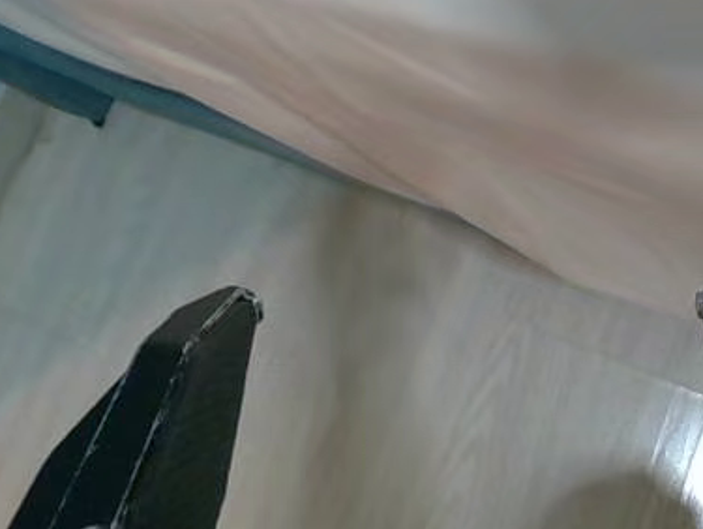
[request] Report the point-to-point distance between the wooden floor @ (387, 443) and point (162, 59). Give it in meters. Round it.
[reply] 0.39 metres
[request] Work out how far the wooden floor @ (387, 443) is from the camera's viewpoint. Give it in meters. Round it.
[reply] 0.65 metres
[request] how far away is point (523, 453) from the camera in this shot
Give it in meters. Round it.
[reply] 0.62 metres
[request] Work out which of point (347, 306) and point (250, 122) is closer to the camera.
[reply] point (250, 122)
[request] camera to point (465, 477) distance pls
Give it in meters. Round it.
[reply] 0.63 metres
